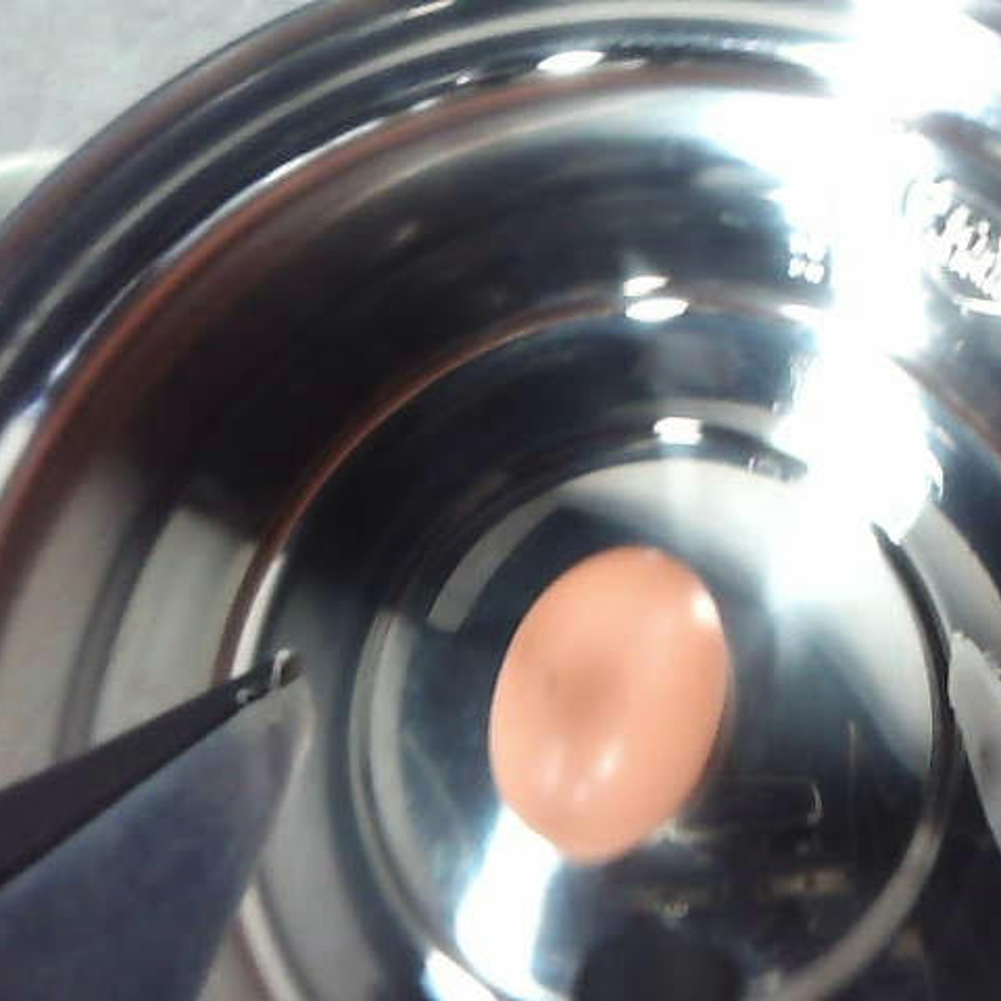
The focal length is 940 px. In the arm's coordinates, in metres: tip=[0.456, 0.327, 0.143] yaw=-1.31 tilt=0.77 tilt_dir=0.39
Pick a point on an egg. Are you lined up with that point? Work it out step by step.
Egg: at (607, 703)
Going straight down, the gripper lands at: (662, 723)
Error right in the picture ≈ -0.010 m
Error up in the picture ≈ 0.004 m
Picture right, in the arm's axes = (cos(yaw), sin(yaw)) = (cos(-1.31), sin(-1.31)) = (0.258, -0.966)
Picture up, in the arm's axes = (-sin(yaw), cos(yaw)) = (0.966, 0.258)
Move = error right · picture right + error up · picture up = -0.010 · (0.258, -0.966) + 0.004 · (0.966, 0.258) = (0.001, 0.011) m
Target = tip + move = (0.456, 0.327) + (0.001, 0.011) = (0.457, 0.338) m
Distance to move = √(0.001² + 0.011²) = 0.011 m
Lined up (within 0.02 m)? 0.011 < 0.02, so yes
